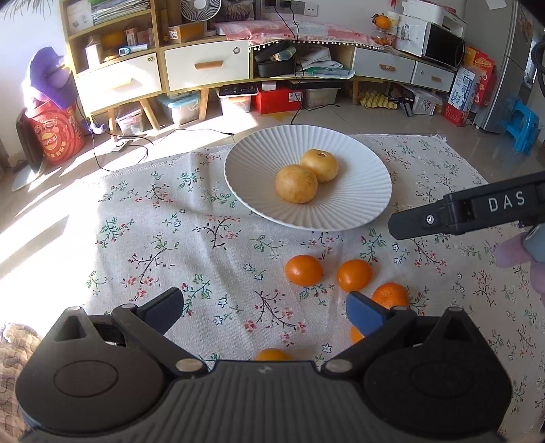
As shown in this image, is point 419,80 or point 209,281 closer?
point 209,281

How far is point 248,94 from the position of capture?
1.05 m

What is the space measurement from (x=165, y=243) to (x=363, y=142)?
0.38 metres

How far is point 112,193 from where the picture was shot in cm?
31.6

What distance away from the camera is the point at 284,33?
858 mm

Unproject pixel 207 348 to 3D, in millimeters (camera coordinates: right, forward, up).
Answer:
(-49, 198, -98)

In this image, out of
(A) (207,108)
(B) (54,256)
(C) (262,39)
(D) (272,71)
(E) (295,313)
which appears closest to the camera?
(E) (295,313)

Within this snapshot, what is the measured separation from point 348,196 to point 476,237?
0.732 feet

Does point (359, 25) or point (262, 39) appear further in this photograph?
point (359, 25)

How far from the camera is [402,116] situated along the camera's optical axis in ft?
4.20

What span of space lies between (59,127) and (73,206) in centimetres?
99.3

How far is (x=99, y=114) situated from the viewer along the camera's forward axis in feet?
2.96

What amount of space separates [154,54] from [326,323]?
1.09 m

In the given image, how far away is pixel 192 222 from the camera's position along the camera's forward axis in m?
0.28

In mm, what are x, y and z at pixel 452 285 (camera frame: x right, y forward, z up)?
(224, 237, -61)

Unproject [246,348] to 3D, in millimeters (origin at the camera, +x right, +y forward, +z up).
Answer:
(-15, 201, -98)

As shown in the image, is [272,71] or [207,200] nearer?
[207,200]

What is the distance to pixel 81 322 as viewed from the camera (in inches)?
2.84

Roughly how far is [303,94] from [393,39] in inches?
31.65

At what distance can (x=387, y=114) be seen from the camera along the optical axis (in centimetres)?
126.6

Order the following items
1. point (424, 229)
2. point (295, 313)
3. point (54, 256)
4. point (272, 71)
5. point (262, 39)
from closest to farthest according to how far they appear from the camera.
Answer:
point (424, 229)
point (295, 313)
point (54, 256)
point (262, 39)
point (272, 71)

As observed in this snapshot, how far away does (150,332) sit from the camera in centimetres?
7.5

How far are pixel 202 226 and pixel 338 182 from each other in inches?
7.35
